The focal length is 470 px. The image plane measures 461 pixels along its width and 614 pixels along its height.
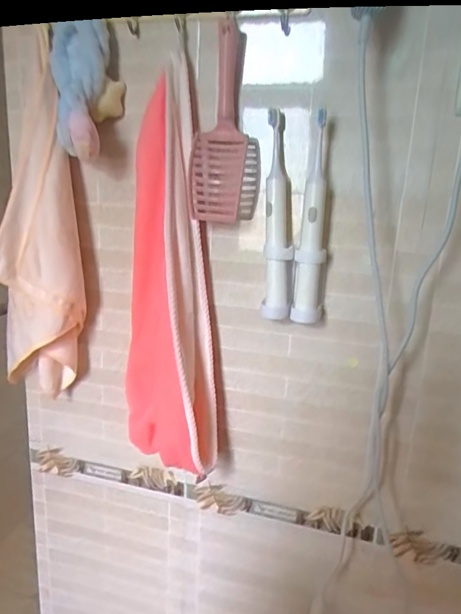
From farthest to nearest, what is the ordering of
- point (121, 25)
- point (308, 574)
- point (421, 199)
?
point (308, 574) > point (121, 25) > point (421, 199)

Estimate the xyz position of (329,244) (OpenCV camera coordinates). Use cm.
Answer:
(12.9, -8.1, 60.8)

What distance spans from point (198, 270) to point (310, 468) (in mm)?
333

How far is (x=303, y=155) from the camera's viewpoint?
59.0 centimetres

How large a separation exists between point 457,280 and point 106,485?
2.120ft

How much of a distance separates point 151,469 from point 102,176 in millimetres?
466

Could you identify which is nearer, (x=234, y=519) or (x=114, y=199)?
(x=114, y=199)

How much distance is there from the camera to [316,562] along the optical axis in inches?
28.00

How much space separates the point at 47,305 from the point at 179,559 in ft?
1.56

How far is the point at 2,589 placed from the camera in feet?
5.31

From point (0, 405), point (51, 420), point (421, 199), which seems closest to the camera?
point (421, 199)

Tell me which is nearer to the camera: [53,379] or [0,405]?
[53,379]

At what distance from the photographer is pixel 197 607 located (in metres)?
0.77

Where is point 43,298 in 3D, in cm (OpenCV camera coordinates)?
(-26.7, -1.2, 67.2)

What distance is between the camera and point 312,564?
714mm

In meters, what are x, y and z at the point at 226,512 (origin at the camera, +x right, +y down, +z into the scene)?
(-0.007, 0.331, 0.753)

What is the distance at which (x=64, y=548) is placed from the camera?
0.87m

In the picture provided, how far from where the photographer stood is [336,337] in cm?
64.2

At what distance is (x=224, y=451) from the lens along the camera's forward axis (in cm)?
71.6

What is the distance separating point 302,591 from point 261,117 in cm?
69.5

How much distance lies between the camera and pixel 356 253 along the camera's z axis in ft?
1.98

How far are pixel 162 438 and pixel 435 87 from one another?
1.853ft

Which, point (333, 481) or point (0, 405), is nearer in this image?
point (333, 481)
